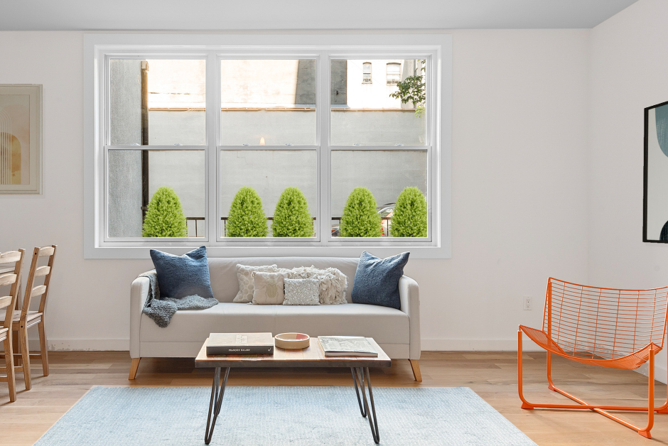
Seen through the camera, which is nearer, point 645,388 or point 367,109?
point 645,388

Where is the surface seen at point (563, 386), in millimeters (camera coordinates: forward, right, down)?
(4120, 1497, 1078)

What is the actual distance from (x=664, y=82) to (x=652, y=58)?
0.24 meters

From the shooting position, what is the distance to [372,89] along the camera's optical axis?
17.5ft

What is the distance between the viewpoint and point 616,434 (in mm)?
3193

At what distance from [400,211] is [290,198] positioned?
0.95m

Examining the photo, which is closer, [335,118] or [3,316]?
[3,316]

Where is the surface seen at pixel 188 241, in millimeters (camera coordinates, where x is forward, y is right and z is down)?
(5075, -1246, 161)

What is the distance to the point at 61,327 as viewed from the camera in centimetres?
484

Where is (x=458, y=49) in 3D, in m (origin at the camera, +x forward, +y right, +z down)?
(5.16, 1.01, -1.44)

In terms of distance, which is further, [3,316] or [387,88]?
[387,88]

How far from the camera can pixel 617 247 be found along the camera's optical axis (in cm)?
481

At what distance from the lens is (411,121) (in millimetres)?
5356

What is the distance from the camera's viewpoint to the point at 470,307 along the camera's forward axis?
5.15m

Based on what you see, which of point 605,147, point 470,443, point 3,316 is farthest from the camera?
point 605,147

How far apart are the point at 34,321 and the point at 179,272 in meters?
1.05

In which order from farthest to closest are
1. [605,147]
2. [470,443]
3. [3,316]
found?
[605,147], [3,316], [470,443]

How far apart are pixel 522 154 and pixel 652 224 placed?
1.18m

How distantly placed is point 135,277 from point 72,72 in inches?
70.0

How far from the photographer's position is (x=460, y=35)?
5160mm

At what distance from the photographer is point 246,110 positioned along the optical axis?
5.22 m

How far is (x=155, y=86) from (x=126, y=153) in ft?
2.08

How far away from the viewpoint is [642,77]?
14.8 feet
